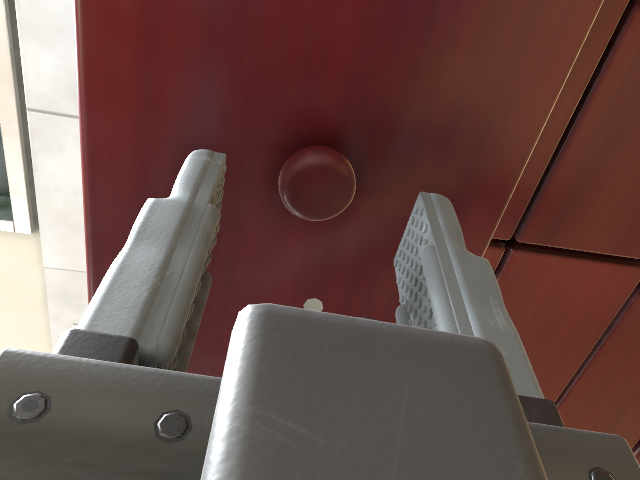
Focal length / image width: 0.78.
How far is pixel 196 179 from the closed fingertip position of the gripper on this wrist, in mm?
41

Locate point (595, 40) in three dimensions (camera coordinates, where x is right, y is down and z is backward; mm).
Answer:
(219, -159, -402)

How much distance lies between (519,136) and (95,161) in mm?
153

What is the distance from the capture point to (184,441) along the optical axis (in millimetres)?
64

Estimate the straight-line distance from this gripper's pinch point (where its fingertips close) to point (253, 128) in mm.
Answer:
41

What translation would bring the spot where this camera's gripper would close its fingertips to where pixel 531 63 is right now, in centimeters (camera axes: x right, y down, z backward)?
(7.3, -5.0, -1.3)

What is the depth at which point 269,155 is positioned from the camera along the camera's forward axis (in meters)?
0.182

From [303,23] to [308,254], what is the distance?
3.50 inches

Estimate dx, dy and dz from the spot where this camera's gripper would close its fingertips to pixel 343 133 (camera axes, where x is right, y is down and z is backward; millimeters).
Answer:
(10, -29, -21)

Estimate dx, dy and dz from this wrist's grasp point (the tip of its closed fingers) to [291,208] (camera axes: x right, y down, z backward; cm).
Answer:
(-0.8, -0.1, -1.2)

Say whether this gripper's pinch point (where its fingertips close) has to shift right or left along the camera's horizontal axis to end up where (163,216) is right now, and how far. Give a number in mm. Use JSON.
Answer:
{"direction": "left", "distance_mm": 34}

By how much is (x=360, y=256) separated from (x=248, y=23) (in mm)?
100

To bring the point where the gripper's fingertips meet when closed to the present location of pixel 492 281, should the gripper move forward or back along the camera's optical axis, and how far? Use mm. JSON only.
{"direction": "back", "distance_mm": 36}

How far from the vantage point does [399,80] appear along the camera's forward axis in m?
0.170

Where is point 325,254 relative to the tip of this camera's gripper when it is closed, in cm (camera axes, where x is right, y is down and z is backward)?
(0.4, 1.5, -5.1)

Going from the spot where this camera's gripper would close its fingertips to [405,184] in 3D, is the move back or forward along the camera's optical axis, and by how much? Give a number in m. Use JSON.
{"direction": "forward", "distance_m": 0.035}

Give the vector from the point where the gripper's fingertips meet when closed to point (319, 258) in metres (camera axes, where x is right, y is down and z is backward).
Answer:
(0.001, 0.017, -0.051)

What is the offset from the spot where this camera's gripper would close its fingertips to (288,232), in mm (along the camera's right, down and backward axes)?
(-11, 6, -43)

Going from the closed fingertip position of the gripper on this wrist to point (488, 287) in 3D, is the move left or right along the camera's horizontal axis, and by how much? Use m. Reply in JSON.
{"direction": "right", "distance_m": 0.041}

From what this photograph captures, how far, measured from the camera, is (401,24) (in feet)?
0.527
